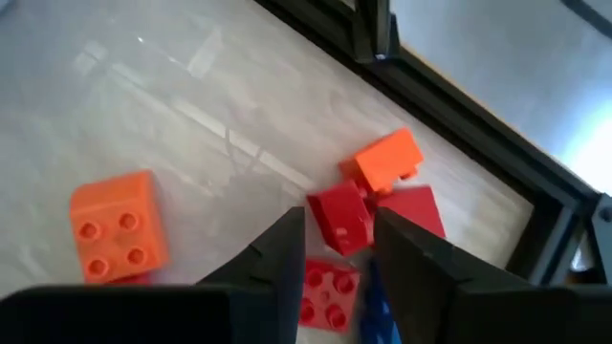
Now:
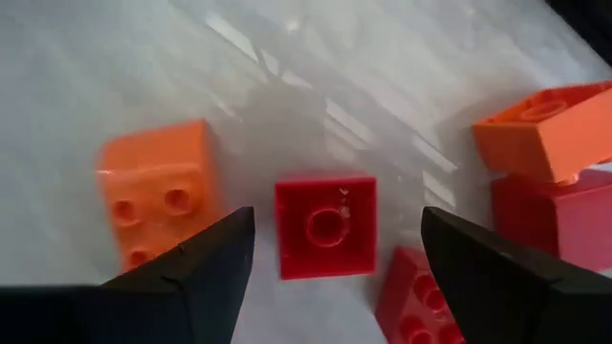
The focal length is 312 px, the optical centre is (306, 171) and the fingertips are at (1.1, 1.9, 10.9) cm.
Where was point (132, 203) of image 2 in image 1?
[93, 226]
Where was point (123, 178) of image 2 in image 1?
[88, 211]
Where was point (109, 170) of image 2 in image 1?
[78, 206]
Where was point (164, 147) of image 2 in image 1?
[119, 189]
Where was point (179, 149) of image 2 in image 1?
[129, 189]
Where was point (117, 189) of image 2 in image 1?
[83, 218]
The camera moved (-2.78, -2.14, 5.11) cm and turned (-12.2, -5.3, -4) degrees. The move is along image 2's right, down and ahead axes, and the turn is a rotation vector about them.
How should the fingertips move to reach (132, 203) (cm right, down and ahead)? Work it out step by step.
Match in image 1: (93, 226)
Lens distortion: small
Corrected for the turn = (93, 226) rotated by (12.2, 5.3, 4) degrees = (134, 145)
Parallax in y = 145 - 203 = -58 px
Pixels from centre = 145 - 171 = -26 px
Depth = (focal length · move down - pixels from centre · move ahead) / parallax = (312 · (-2.14) - (-26) · 5.11) / (-58) = (-667.68 - (-132.86)) / (-58) = -534.82 / (-58) = 9.2 cm
Right of the camera = (x - centre x) · depth / focal length = (132 - 306) · 9.2 / 312 = -5.1 cm
Down from the camera = (y - centre y) · depth / focal length = (203 - 171) · 9.2 / 312 = 0.9 cm
Offset = (right, down, depth) - fingertips = (-5.1, 0.9, 9.2) - (1.1, 1.9, 10.9) = (-6.2, -1.0, -1.7) cm
If I closed now, would that point be between the fingertips? no
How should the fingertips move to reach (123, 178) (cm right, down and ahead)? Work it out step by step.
Match in image 1: (88, 211)
Lens distortion: small
Corrected for the turn = (88, 211) rotated by (12.2, 5.3, 4) degrees = (129, 130)
Parallax in y = 130 - 178 = -48 px
Pixels from centre = 130 - 171 = -41 px
Depth = (focal length · move down - pixels from centre · move ahead) / parallax = (312 · (-2.14) - (-41) · 5.11) / (-48) = (-667.68 - (-209.51)) / (-48) = -458.17 / (-48) = 9.5 cm
Right of the camera = (x - centre x) · depth / focal length = (123 - 306) · 9.5 / 312 = -5.6 cm
Down from the camera = (y - centre y) · depth / focal length = (178 - 171) · 9.5 / 312 = 0.2 cm
Offset = (right, down, depth) - fingertips = (-5.6, 0.2, 9.5) - (1.1, 1.9, 10.9) = (-6.7, -1.7, -1.4) cm
If I closed now, would that point be between the fingertips? no
